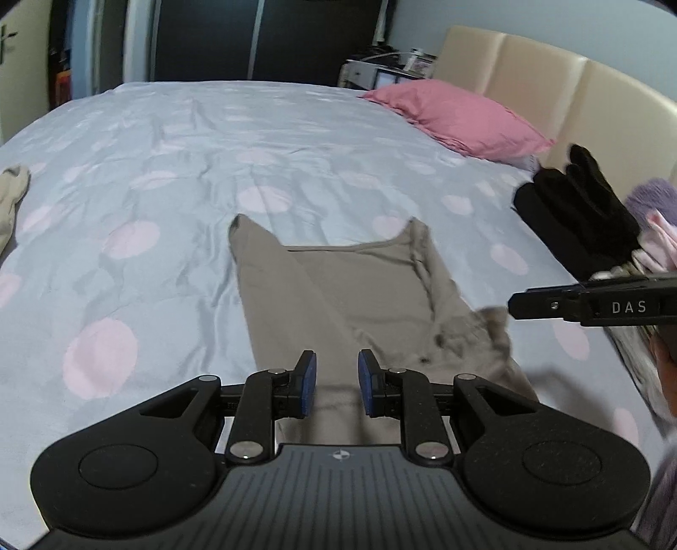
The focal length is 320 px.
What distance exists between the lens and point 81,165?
0.408 m

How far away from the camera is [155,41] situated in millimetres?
1485

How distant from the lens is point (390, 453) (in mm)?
58

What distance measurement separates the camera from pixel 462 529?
0.119ft

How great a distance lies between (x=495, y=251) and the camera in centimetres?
42.7

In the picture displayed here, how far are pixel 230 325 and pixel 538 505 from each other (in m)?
0.242

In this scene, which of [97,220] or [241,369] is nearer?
[241,369]

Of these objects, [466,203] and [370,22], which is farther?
[370,22]

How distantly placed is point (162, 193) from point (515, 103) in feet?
4.519

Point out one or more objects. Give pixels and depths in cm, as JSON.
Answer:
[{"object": "garment", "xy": [339, 292], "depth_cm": 29.7}]

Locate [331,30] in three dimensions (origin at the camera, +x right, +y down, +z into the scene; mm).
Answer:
(-57, -1905, 1837)

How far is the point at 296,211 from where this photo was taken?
0.394 metres

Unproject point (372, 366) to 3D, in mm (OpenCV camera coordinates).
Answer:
(12, 33, 117)

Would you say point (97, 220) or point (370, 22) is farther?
point (370, 22)

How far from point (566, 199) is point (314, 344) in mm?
510

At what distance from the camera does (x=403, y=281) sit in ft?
1.068

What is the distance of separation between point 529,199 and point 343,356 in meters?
0.519

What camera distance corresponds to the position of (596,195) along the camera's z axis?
38.5cm
